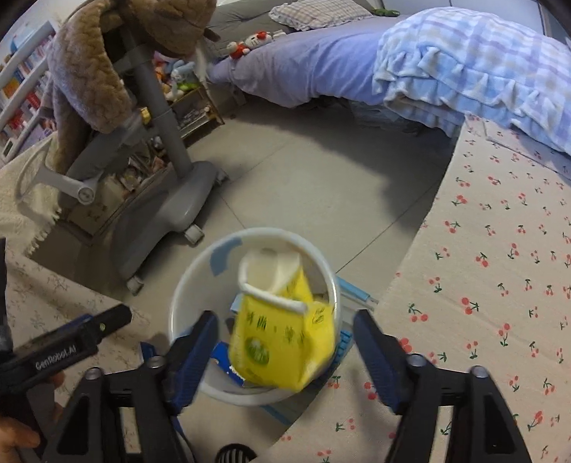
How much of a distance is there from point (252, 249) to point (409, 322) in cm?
19.3

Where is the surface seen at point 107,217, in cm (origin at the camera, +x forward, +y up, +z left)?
(125.5, 12.3, 117.2)

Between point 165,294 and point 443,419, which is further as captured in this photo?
point 165,294

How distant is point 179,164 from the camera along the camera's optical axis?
82.0cm

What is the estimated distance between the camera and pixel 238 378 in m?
0.22

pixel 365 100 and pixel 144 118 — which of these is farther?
pixel 144 118

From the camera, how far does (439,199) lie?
20.1cm

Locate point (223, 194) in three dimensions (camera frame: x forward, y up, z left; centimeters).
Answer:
(89.5, 14.6, 23.7)

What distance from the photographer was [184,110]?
135.3 centimetres

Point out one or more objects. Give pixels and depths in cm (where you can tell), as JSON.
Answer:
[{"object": "yellow carton", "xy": [281, 336]}, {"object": "bin", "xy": [192, 279], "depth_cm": 26.0}, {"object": "cherry-print table cover", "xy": [497, 290]}, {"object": "blue checked blanket", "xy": [478, 67]}]

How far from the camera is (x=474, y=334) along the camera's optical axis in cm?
12.2

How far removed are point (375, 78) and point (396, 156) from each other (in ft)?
1.23

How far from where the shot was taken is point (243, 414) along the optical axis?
397mm

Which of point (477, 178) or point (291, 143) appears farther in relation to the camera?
point (291, 143)

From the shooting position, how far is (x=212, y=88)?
4.525ft

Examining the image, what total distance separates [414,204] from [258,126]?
92.6 cm

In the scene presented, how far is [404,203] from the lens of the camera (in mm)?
583

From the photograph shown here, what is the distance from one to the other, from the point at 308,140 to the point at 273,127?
27.8cm
